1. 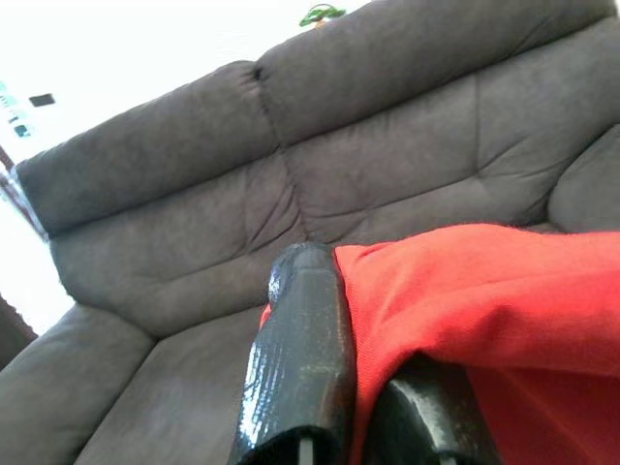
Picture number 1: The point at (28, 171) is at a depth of 944 millimetres.
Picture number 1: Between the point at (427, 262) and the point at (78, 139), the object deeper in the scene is the point at (78, 139).
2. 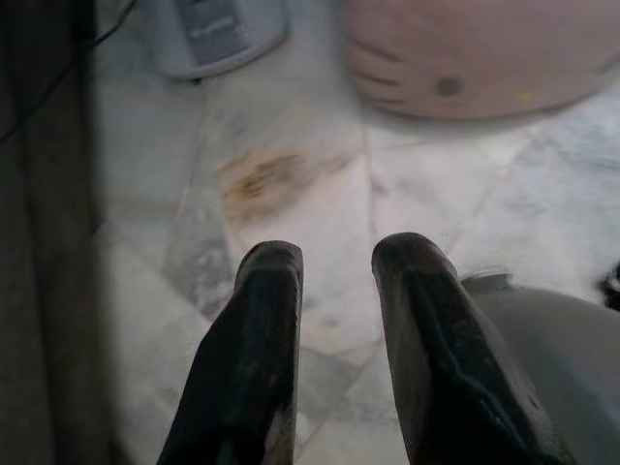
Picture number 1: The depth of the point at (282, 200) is 880 millimetres.
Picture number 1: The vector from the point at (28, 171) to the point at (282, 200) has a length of 626 millimetres.
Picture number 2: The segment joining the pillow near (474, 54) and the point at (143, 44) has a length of 622 millimetres.
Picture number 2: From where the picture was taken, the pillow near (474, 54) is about 424 millimetres away.
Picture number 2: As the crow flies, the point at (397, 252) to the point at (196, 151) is 660 millimetres.
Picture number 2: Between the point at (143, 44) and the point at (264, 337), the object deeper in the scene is the point at (143, 44).
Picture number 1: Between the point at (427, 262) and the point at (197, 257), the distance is 881 millimetres.
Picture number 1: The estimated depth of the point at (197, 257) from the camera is 900 millimetres.
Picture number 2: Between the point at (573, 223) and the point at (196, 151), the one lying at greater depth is the point at (196, 151).
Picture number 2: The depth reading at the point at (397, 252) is 84 millimetres.
